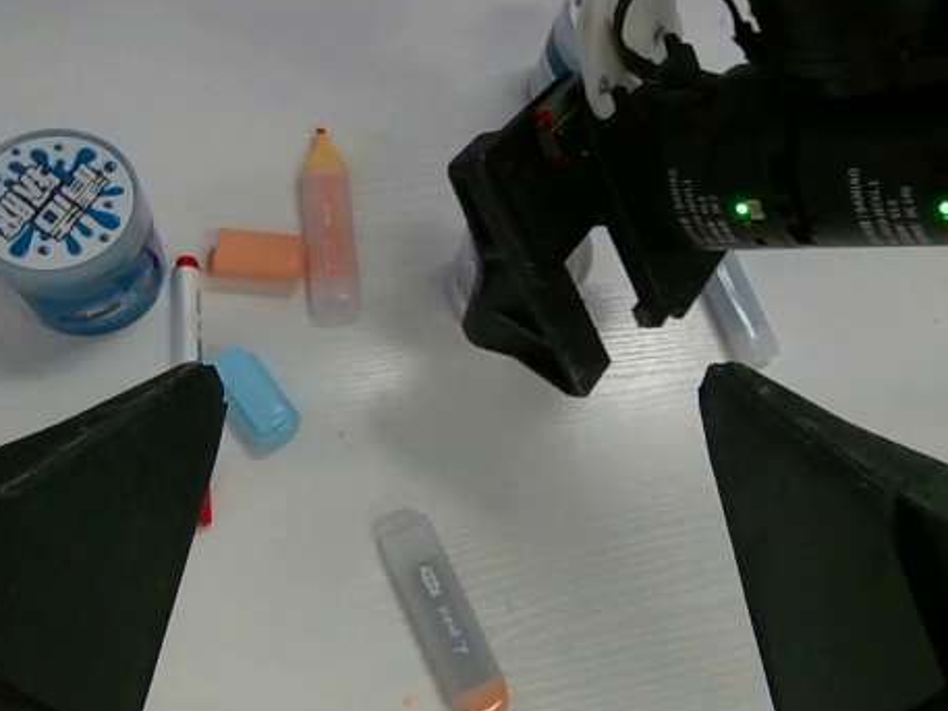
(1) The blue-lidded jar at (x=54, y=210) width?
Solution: Around 0.059 metres, I'd say.
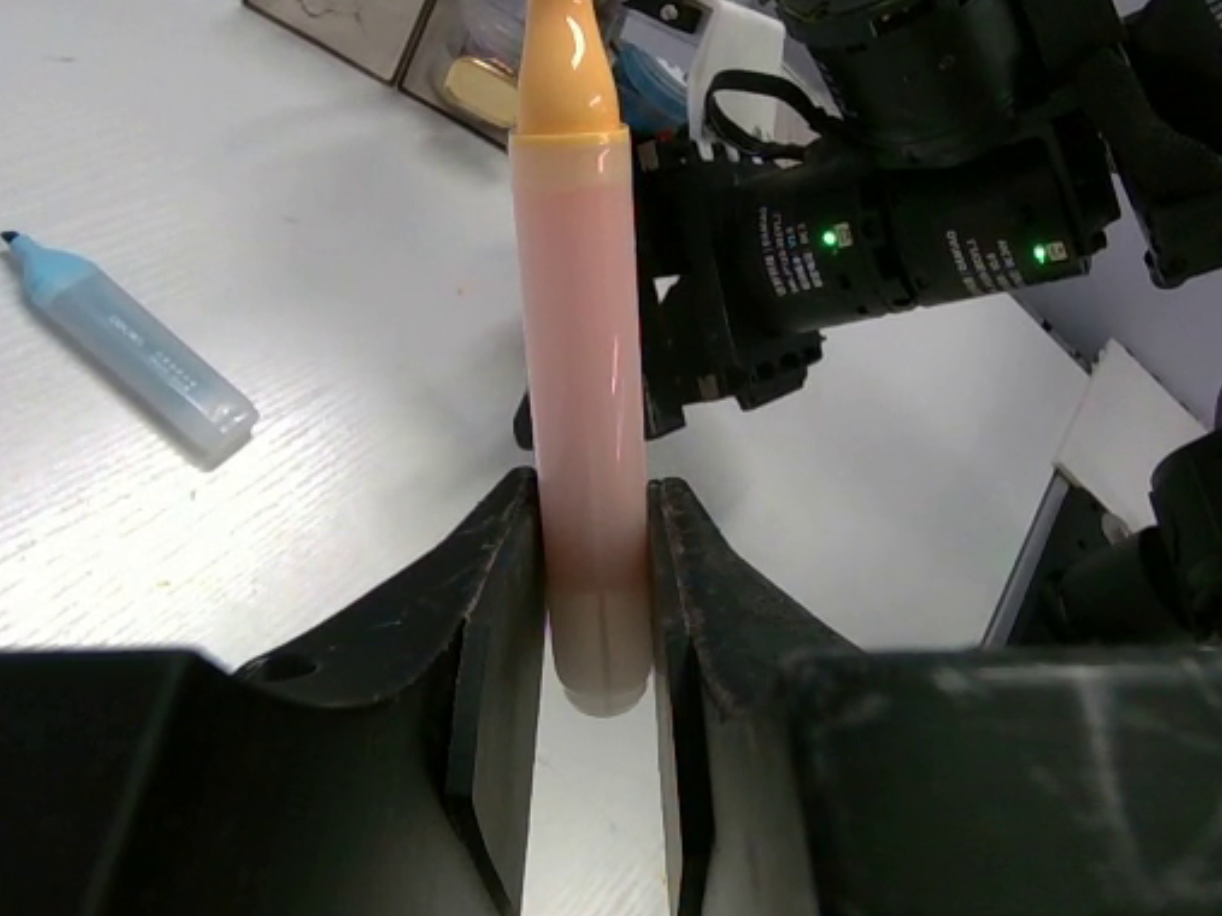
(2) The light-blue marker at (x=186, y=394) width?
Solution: Around 0.022 metres, I'd say.
